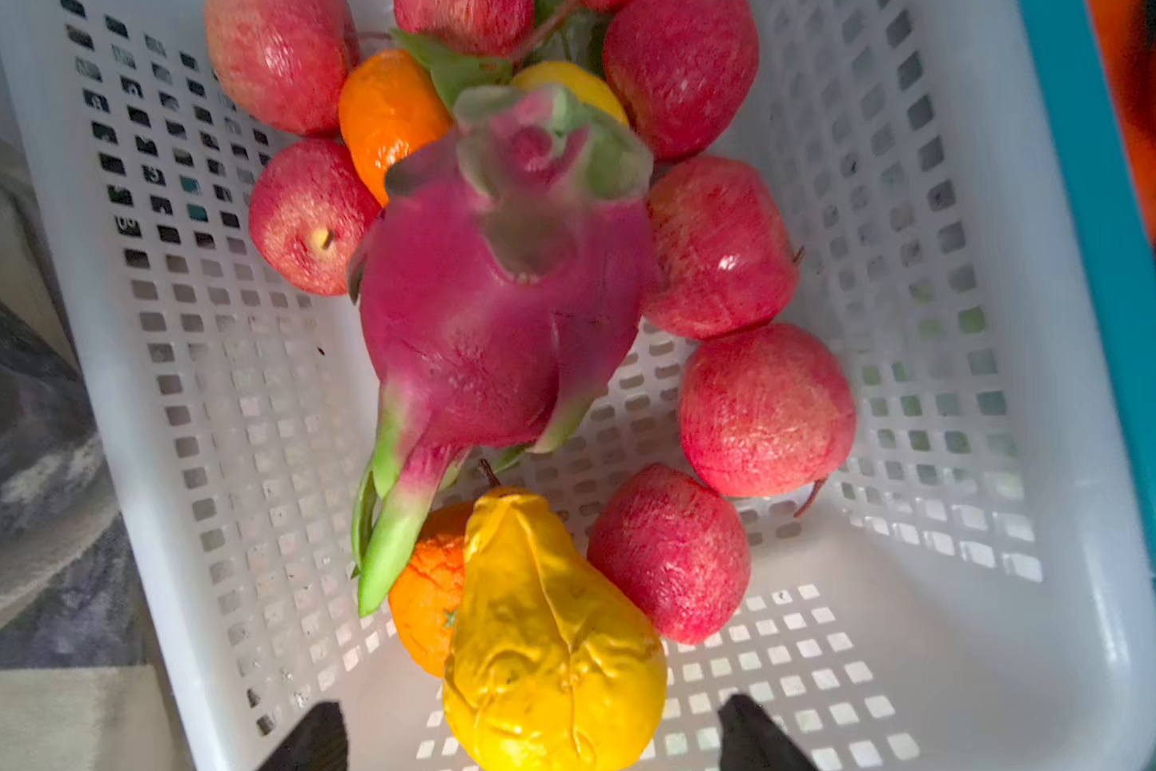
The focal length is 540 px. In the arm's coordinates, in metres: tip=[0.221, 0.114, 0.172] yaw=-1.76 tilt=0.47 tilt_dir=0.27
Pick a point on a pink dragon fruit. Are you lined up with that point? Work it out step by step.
Pink dragon fruit: at (500, 314)
Where the gripper would land: (570, 588)
Error right in the image ≈ -0.015 m
Error up in the image ≈ 0.073 m
Image right, in the arm's axes = (cos(yaw), sin(yaw)) = (cos(-1.76), sin(-1.76)) = (-0.188, -0.982)
Image up, in the arm's axes = (-sin(yaw), cos(yaw)) = (0.982, -0.188)
Move = error right · image right + error up · image up = -0.015 · (-0.188, -0.982) + 0.073 · (0.982, -0.188) = (0.075, 0.001) m
Target = tip + move = (0.221, 0.114) + (0.075, 0.001) = (0.296, 0.115) m
Distance to move = √(0.075² + 0.001²) = 0.075 m
Lined up (within 0.02 m)? 0.075 ≥ 0.02, so no
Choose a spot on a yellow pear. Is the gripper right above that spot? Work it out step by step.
Yellow pear: at (542, 646)
Where the gripper would land: (570, 588)
Error right in the image ≈ -0.006 m
Error up in the image ≈ -0.011 m
Image right, in the arm's axes = (cos(yaw), sin(yaw)) = (cos(-1.76), sin(-1.76)) = (-0.188, -0.982)
Image up, in the arm's axes = (-sin(yaw), cos(yaw)) = (0.982, -0.188)
Move = error right · image right + error up · image up = -0.006 · (-0.188, -0.982) + (-0.011) · (0.982, -0.188) = (-0.010, 0.008) m
Target = tip + move = (0.221, 0.114) + (-0.010, 0.008) = (0.211, 0.122) m
Distance to move = √((-0.010)² + 0.008²) = 0.013 m
Lined up (within 0.02 m)? 0.013 < 0.02, so yes
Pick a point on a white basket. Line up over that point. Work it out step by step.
White basket: at (990, 706)
Where the gripper would land: (570, 588)
Error right in the image ≈ 0.114 m
Error up in the image ≈ -0.027 m
Image right, in the arm's axes = (cos(yaw), sin(yaw)) = (cos(-1.76), sin(-1.76)) = (-0.188, -0.982)
Image up, in the arm's axes = (-sin(yaw), cos(yaw)) = (0.982, -0.188)
Move = error right · image right + error up · image up = 0.114 · (-0.188, -0.982) + (-0.027) · (0.982, -0.188) = (-0.048, -0.107) m
Target = tip + move = (0.221, 0.114) + (-0.048, -0.107) = (0.173, 0.007) m
Distance to move = √((-0.048)² + (-0.107)²) = 0.117 m
Lined up to begin with (within 0.02 m)? 0.117 ≥ 0.02, so no
